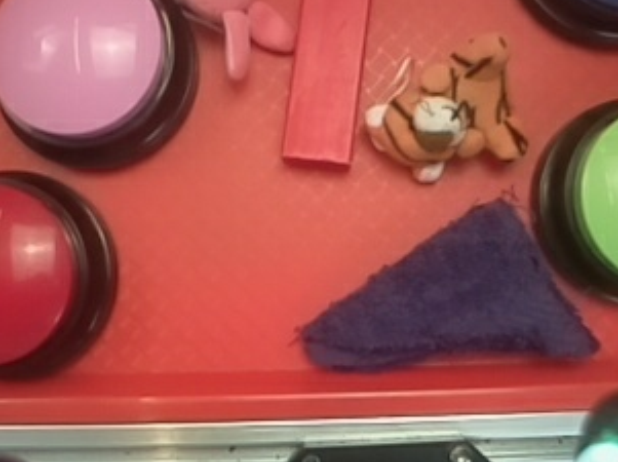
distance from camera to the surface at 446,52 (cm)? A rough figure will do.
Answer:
29 centimetres.
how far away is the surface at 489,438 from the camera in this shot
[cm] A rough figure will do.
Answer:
27 centimetres.
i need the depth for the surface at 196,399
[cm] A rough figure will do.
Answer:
27 centimetres.
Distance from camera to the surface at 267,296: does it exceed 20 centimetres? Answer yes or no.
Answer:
Yes.
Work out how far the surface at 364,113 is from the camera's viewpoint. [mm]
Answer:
286 millimetres.
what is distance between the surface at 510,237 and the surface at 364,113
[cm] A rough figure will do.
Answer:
8 centimetres.
